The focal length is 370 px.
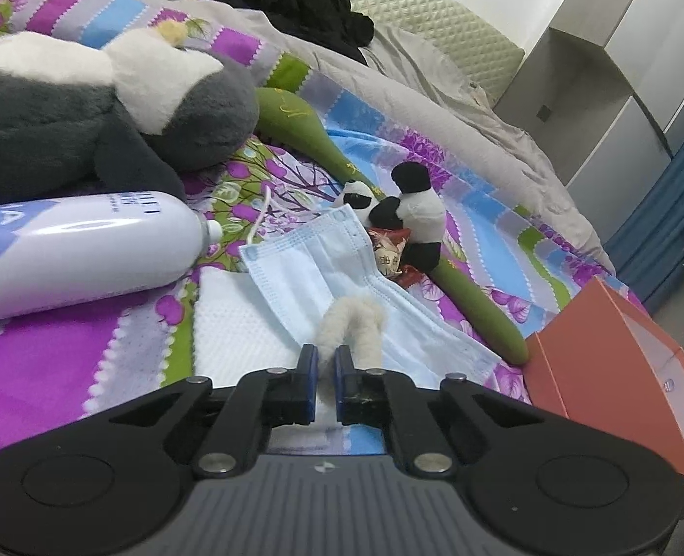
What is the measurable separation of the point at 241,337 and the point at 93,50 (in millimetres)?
238

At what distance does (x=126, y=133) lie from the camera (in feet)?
0.658

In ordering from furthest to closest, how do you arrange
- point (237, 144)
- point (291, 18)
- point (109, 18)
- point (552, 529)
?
point (291, 18), point (109, 18), point (237, 144), point (552, 529)

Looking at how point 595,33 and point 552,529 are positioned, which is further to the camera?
point 595,33

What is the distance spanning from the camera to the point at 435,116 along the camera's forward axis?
572mm

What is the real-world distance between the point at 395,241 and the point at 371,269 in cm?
4.6

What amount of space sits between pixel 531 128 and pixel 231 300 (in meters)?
2.299

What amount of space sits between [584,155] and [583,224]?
3.998 ft

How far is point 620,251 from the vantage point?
1.943 meters

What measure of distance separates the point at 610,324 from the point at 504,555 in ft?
0.997

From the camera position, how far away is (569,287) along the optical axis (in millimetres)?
592

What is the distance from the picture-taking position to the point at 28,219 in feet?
0.422

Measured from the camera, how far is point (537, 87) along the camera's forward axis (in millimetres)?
1726

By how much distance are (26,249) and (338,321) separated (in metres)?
0.162

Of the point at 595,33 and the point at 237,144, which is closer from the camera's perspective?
the point at 237,144

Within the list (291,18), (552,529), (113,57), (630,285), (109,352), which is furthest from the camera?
(630,285)

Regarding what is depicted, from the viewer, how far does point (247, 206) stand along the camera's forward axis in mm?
301

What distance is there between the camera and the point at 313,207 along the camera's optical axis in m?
0.355

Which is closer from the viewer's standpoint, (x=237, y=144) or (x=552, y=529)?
(x=552, y=529)

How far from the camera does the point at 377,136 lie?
520 millimetres

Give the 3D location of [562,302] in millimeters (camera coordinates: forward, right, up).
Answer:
(499, 345, -39)

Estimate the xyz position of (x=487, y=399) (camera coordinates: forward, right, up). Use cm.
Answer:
(8.5, 3.7, -3.1)

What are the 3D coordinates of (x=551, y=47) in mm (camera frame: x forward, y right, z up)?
(1537, 1223, 1305)
